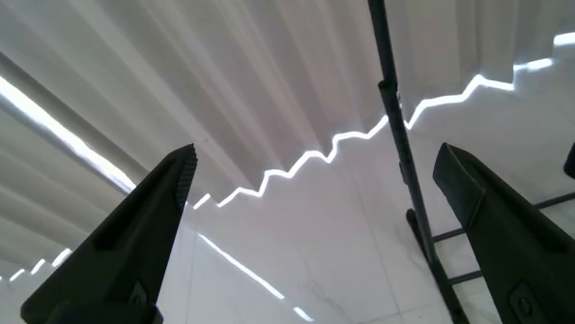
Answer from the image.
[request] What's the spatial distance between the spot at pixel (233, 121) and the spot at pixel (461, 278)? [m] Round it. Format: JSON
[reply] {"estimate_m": 1.0}
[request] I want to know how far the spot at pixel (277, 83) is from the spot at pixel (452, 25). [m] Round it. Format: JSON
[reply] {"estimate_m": 0.7}
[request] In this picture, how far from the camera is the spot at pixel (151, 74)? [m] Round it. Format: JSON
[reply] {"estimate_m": 1.1}
